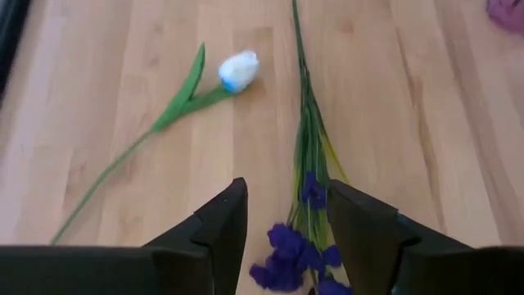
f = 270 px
If the robot turned its wrist camera as little as possible so that the purple vase just slipped out of view, would it turn left or right?
Answer: left
Would the purple vase appear on the left or right if this photo were shown mirrored?
Answer: left
